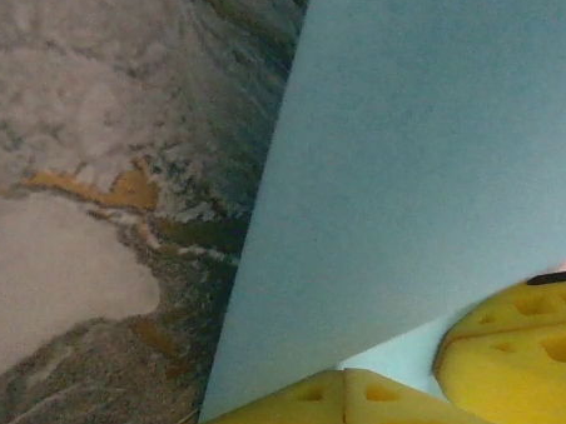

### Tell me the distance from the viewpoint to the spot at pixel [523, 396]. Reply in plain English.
It's about 107 millimetres away.

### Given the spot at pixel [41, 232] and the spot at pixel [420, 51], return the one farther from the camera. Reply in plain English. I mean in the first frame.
The more distant is the spot at pixel [420, 51].

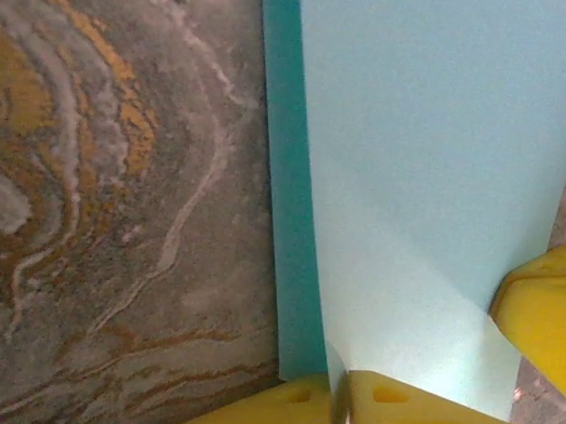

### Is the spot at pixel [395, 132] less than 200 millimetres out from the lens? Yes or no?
yes

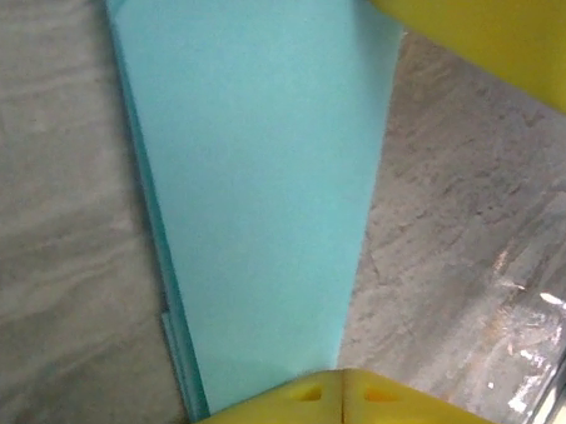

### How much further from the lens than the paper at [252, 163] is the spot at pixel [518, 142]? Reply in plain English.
Just about 64 millimetres.

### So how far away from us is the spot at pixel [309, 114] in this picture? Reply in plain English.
About 80 millimetres from the camera.

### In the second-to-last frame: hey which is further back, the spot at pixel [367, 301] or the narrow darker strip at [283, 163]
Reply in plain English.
It's the spot at pixel [367, 301].

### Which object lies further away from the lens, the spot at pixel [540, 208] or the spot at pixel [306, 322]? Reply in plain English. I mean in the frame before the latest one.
The spot at pixel [540, 208] is further away.

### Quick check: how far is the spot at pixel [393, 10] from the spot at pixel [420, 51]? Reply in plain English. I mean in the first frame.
Estimated: 9 millimetres.

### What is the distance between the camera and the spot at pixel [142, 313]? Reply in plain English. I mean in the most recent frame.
69 millimetres from the camera.

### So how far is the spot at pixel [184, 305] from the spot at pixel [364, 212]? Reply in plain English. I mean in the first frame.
About 32 millimetres, straight-line.

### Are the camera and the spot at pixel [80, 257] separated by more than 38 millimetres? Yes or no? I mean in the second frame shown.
yes

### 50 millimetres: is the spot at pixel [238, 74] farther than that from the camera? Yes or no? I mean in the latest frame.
yes

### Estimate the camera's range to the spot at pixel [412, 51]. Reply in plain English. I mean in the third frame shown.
The camera is 94 millimetres from the spot at pixel [412, 51].

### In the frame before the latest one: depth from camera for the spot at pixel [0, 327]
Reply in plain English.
I'd say 59 millimetres.

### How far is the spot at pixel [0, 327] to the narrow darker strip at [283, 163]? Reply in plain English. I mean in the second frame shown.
It's about 40 millimetres.

